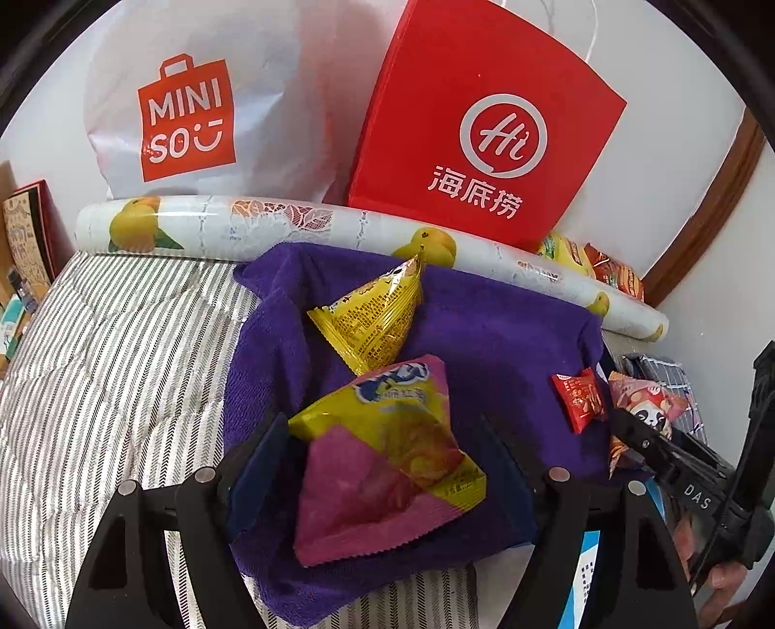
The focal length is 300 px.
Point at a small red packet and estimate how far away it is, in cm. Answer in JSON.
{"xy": [579, 397], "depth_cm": 20.8}
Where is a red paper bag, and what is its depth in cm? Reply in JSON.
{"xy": [485, 136], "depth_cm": 19.9}
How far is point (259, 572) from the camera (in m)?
0.078
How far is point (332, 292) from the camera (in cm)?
21.4
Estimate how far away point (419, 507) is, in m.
0.121
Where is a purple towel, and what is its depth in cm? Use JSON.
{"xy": [489, 339], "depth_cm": 24.9}
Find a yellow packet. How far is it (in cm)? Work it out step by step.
Location: (377, 320)
Endpoints: (363, 285), (398, 353)
Size in pixels = √((398 - 363)² + (353 - 285)²) = 76 px
Actual size ≈ 4.8 cm
Depth = focal length × actual size / size in pixels = 300 × 4.8 / 76 = 18.9 cm
